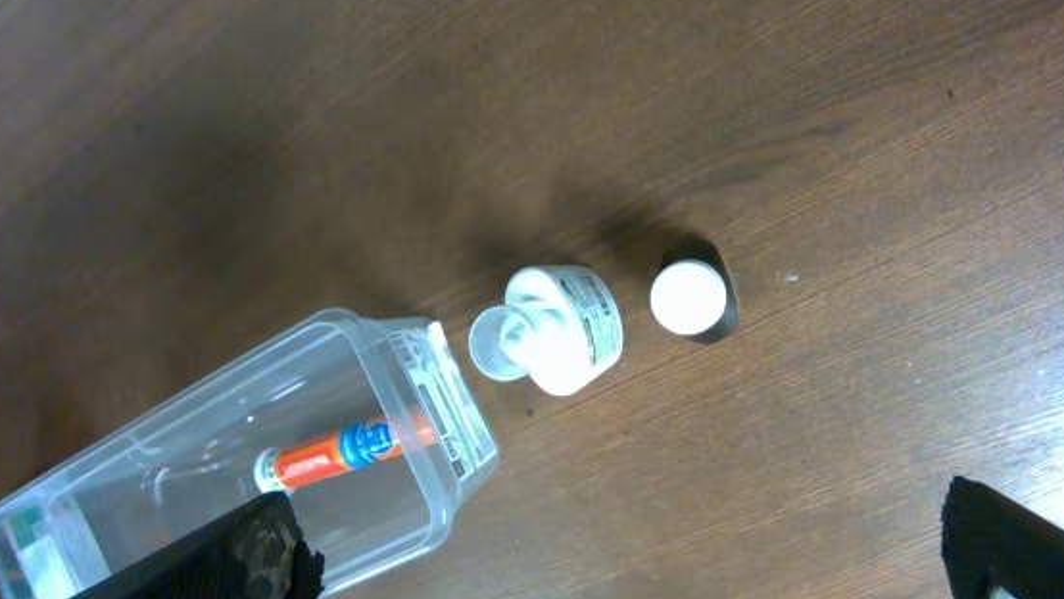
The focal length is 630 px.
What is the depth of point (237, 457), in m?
0.456
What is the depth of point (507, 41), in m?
0.380
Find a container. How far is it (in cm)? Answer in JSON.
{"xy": [73, 519], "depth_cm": 49.5}
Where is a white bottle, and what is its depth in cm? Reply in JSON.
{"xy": [548, 338], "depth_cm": 27.2}
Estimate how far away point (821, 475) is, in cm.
35.1
